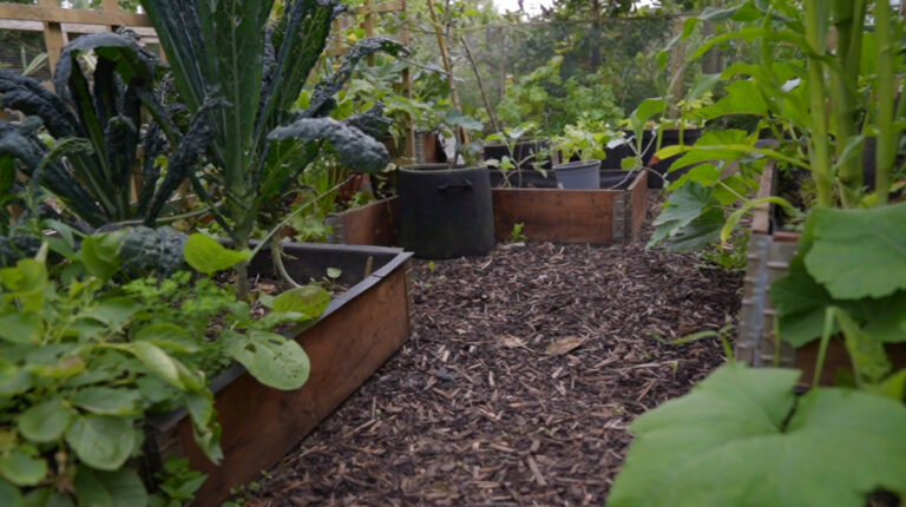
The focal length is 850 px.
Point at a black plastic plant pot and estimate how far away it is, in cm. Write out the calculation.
Pixel: (445, 211)
Endpoints: (398, 180), (493, 242)
Size in the image = sqrt((493 - 398)^2 + (242 - 180)^2) = 113 px
True size ≈ 39.5 cm
Distance = focal length * true size / size in the image = 850 * 39.5 / 113 = 297.1 cm
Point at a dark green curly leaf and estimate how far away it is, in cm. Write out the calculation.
Pixel: (340, 142)
Endpoints: (277, 127), (389, 160)
Size in the image = sqrt((389 - 277)^2 + (160 - 127)^2) = 117 px
True size ≈ 24.2 cm
Distance = focal length * true size / size in the image = 850 * 24.2 / 117 = 175.8 cm
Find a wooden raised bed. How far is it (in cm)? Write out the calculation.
Pixel: (526, 211)
Endpoints: (330, 225), (647, 209)
Size in the image = sqrt((647 - 330)^2 + (225 - 209)^2) = 317 px
True size ≈ 117.7 cm
Distance = focal length * true size / size in the image = 850 * 117.7 / 317 = 315.6 cm
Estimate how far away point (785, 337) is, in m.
1.530
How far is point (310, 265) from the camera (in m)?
2.320
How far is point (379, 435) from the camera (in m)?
1.886
